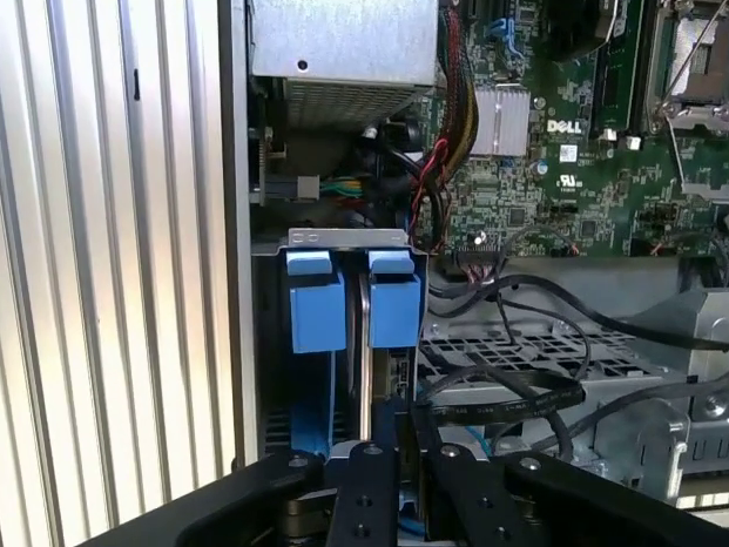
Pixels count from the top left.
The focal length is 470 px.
the disk @ (x=342, y=310) camera range = 0.179 m
camera range to pixel (x=167, y=443) = 0.337 m
pixel (x=673, y=459) z-depth = 0.216 m
